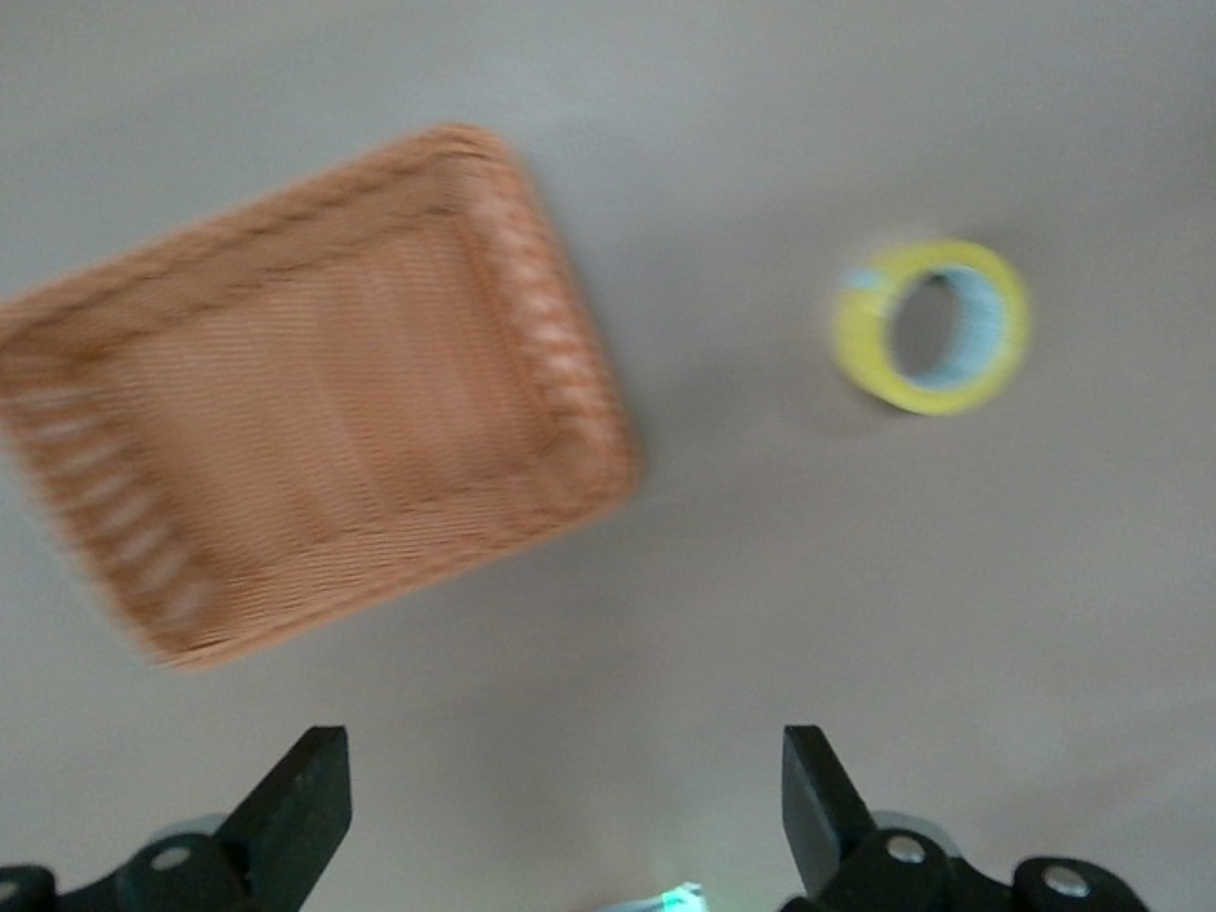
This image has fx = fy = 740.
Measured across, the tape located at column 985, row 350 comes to 125 mm.
